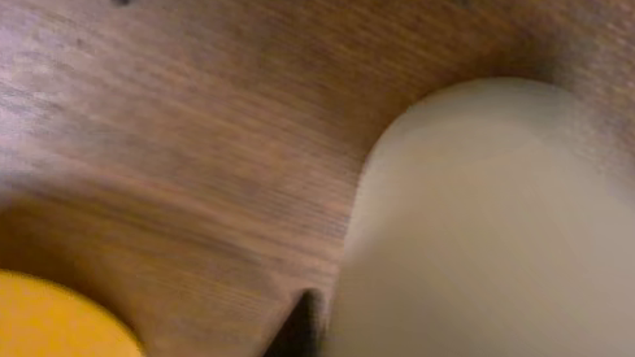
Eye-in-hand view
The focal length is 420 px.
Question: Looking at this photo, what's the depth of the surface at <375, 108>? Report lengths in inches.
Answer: The surface at <375, 108> appears at a camera distance of 4.3 inches.

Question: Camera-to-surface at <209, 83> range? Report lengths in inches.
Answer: The distance from the camera to the surface at <209, 83> comes out to 4.3 inches.

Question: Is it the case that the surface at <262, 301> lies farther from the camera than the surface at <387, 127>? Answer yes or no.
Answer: yes

